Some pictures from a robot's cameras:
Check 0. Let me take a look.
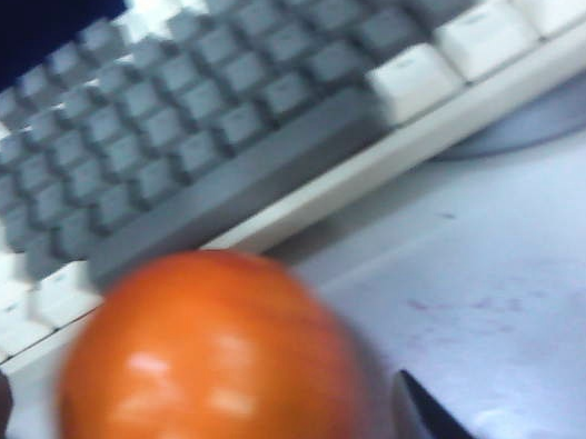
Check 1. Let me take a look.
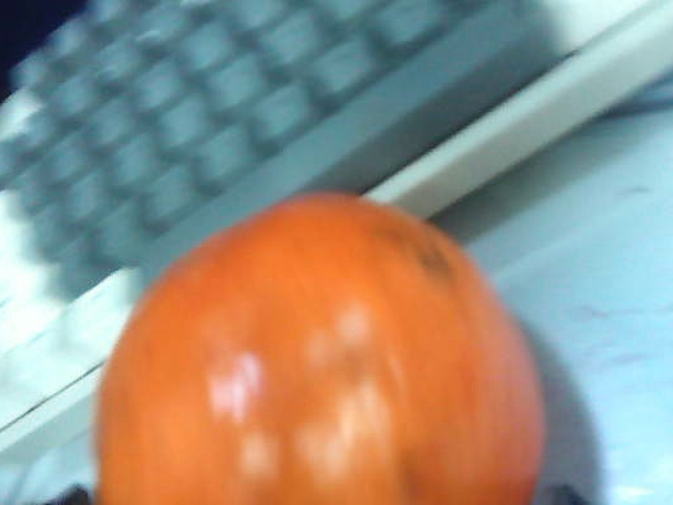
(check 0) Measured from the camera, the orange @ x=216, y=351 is 10.6 centimetres away.
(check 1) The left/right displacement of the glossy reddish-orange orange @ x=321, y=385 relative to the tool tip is 0.2 centimetres right.
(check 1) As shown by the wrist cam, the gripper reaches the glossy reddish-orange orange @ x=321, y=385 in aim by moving up.
